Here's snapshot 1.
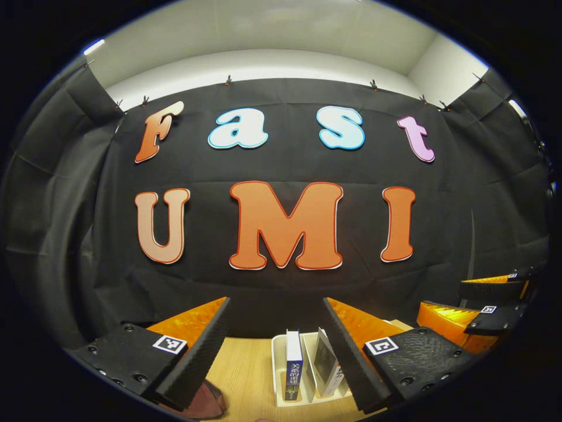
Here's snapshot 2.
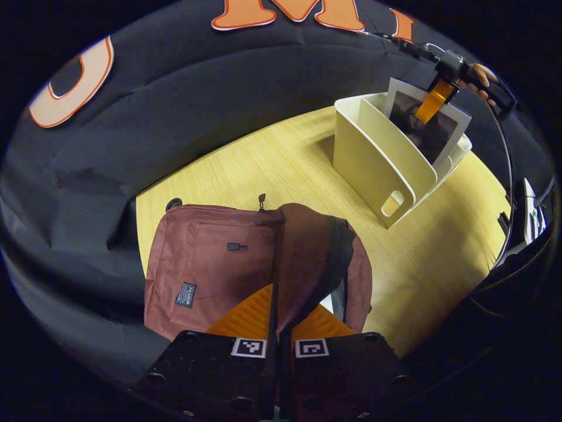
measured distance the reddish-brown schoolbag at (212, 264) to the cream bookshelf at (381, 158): 35.1cm
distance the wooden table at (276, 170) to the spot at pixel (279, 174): 1.7cm
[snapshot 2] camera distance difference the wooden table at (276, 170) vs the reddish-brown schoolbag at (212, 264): 15.6cm
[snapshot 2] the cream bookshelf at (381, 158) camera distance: 26.3cm
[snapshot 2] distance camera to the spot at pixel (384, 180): 28.8cm
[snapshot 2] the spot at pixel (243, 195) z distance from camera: 43.4cm
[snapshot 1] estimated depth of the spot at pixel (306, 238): 58.3cm
